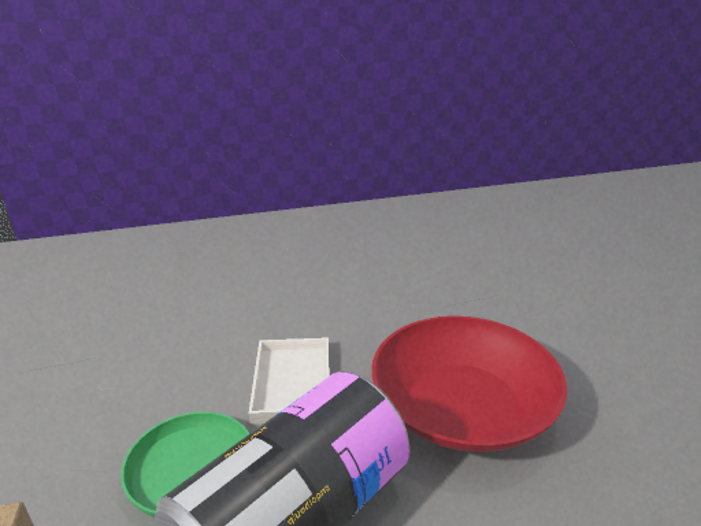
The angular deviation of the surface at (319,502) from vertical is 30 degrees.
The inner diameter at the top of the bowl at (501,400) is 12 cm.
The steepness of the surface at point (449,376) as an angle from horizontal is 0 degrees.
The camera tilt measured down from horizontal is 30 degrees.
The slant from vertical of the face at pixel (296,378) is 90 degrees.
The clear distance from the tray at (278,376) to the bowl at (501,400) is 3 cm.
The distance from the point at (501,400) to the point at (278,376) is 16 cm.
